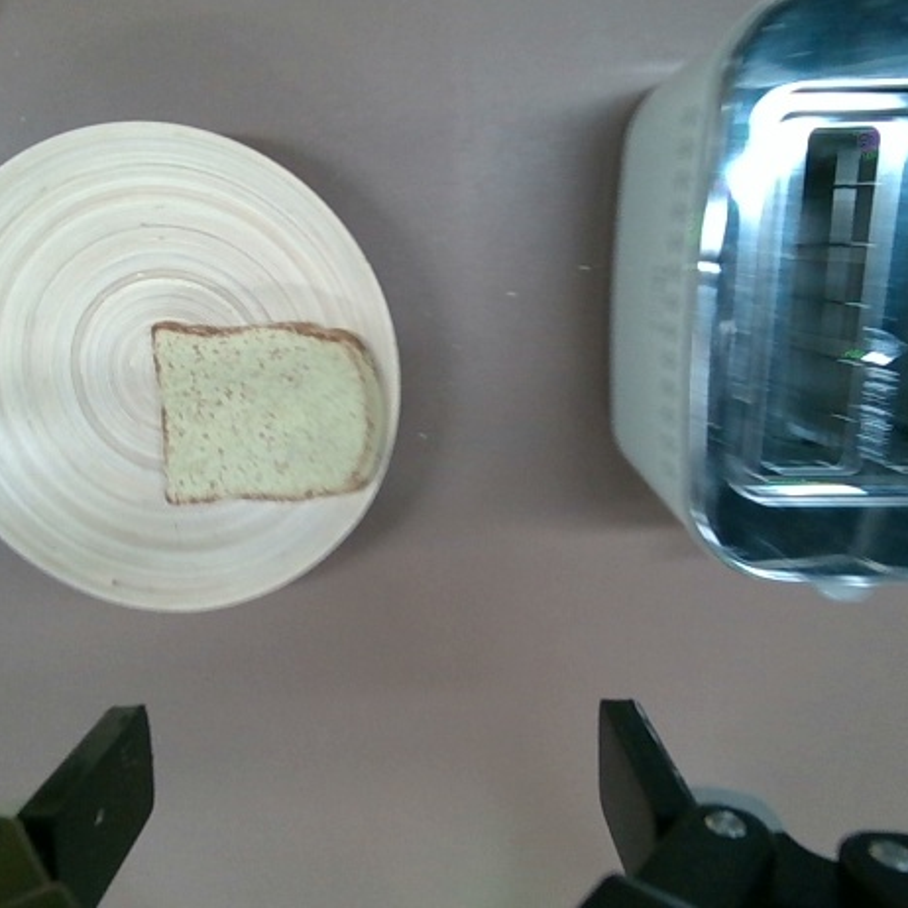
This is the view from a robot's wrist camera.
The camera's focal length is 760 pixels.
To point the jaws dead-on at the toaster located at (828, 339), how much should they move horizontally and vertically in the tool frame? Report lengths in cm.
right: 18.9 cm and up: 8.4 cm
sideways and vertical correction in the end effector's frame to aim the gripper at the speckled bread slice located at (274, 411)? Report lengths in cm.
left: 8.0 cm and up: 4.1 cm
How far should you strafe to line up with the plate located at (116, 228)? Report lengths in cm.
left: 17.4 cm
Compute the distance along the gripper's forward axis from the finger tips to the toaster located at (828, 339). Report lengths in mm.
177 mm
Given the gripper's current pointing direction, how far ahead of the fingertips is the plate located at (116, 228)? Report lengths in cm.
31.9 cm
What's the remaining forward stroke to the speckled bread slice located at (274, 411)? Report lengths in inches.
12.4 in
